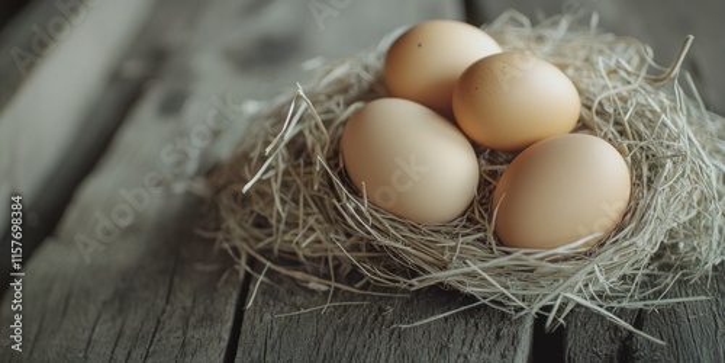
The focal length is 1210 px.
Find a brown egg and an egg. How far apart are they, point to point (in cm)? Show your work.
Brown egg: pixel (409, 160), depth ≈ 44.8 cm
Egg: pixel (561, 193), depth ≈ 43.3 cm
Offset in the image plane ≈ 5.5 cm
Depth offset = 44.8 − 43.3 = 1.5 cm
Distance = √(offset in the image plane² + depth offset²) = √(5.5² + 1.5²) = 5.7 cm
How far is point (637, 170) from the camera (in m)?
0.46
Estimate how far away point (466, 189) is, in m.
0.45
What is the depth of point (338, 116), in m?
0.51
